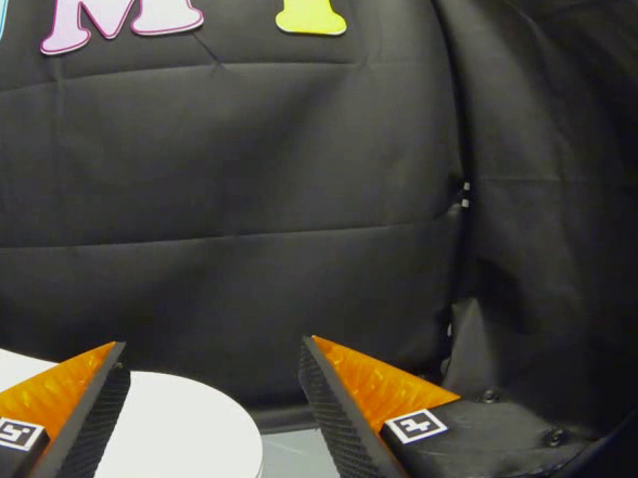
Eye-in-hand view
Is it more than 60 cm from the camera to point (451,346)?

yes

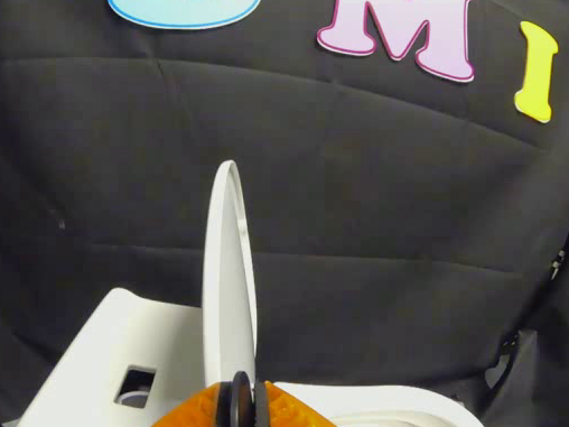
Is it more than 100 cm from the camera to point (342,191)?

no

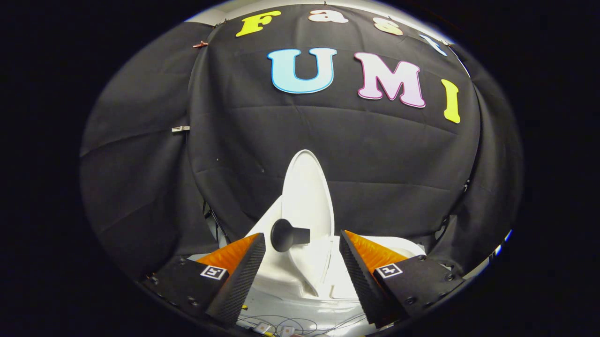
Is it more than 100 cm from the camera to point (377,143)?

no

